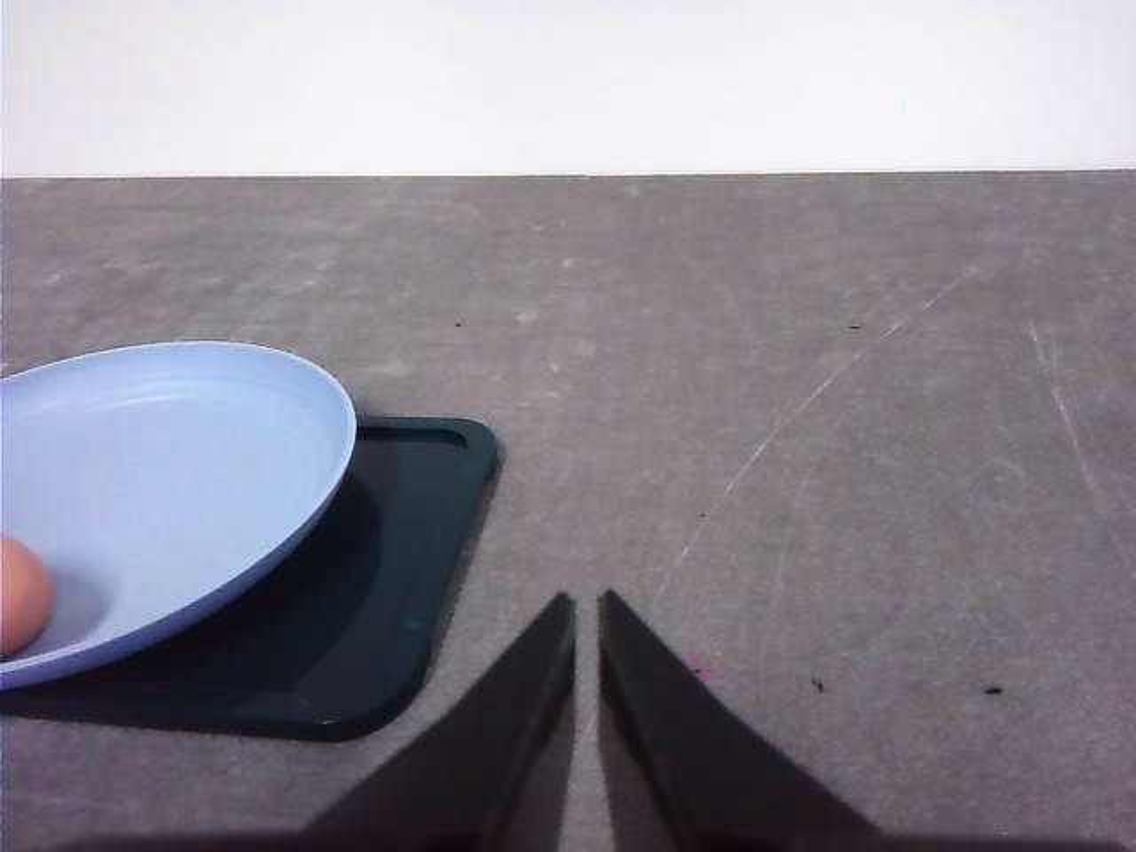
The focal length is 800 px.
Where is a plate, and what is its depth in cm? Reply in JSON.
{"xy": [171, 469], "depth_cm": 34.5}
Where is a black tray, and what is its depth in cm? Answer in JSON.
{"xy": [316, 655], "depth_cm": 26.3}
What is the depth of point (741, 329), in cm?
45.5
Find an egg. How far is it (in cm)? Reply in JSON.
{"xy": [25, 581], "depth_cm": 25.5}
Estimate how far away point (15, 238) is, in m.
0.620
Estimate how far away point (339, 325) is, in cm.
47.6
